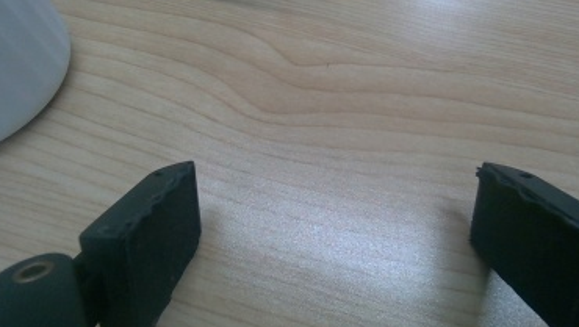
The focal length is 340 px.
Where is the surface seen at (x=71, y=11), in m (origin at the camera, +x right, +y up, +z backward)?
(-0.097, 0.067, -0.154)

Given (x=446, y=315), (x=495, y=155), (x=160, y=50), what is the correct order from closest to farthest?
(x=446, y=315), (x=495, y=155), (x=160, y=50)

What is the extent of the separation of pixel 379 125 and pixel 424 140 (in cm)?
1.6

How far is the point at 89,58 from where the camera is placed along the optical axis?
14.0cm

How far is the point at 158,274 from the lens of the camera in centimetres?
7.0

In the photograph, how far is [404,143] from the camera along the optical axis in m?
0.115

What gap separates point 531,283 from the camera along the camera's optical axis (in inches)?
2.67

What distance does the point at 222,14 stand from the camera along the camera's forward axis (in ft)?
0.490

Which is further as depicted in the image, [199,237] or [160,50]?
[160,50]

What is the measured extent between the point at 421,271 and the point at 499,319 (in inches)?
0.91

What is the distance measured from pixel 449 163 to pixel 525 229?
4.5 centimetres

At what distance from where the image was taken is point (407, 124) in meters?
0.119

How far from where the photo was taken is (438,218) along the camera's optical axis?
10.2 cm

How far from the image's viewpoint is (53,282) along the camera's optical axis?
5.4 cm

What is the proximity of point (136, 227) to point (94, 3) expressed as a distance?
13.9cm

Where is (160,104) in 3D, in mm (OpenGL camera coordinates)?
(-47, 22, -127)

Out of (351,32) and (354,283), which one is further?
(351,32)

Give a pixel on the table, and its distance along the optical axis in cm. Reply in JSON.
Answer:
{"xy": [351, 91], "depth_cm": 12.7}
